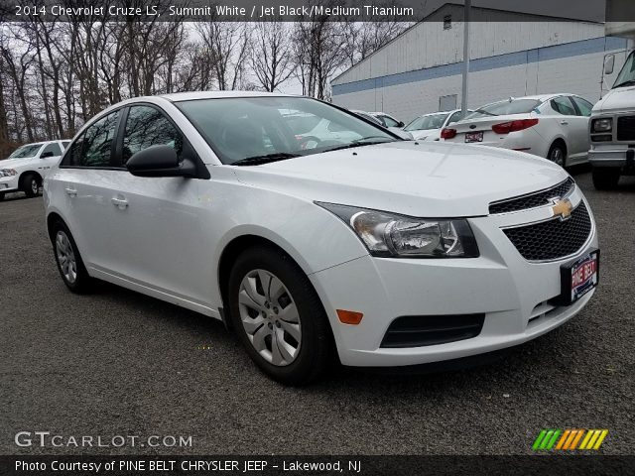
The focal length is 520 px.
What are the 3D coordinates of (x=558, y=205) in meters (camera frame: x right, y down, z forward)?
(1.16, -0.16, 2.48)

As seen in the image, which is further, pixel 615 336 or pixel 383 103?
pixel 383 103

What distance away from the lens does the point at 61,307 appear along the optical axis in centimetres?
424

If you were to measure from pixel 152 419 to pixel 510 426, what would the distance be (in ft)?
5.29

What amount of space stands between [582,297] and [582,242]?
28 centimetres

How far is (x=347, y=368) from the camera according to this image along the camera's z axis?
7.86 feet

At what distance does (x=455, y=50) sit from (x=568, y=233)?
2564 centimetres

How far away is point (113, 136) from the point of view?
3.90m

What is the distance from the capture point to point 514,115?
792 cm

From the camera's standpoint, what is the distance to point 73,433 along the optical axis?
236 cm

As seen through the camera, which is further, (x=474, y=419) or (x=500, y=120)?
(x=500, y=120)

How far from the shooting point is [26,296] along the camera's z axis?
15.3ft

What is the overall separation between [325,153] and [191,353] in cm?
146

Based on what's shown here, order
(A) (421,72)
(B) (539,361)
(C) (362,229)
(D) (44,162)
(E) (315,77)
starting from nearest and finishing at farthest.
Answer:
1. (C) (362,229)
2. (B) (539,361)
3. (D) (44,162)
4. (A) (421,72)
5. (E) (315,77)

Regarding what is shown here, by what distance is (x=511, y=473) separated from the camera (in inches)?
75.0

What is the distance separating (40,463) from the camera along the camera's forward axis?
2186 mm

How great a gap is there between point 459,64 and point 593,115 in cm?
2007

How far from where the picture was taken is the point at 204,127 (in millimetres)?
3141

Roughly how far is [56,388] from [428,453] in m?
2.02

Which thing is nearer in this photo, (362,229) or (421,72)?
(362,229)

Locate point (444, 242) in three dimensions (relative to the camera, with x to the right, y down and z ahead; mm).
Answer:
(533, 19, 2176)

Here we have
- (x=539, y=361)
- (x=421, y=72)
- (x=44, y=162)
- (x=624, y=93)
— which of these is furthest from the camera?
(x=421, y=72)

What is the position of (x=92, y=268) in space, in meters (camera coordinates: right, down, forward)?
(-1.79, 0.24, 4.10)
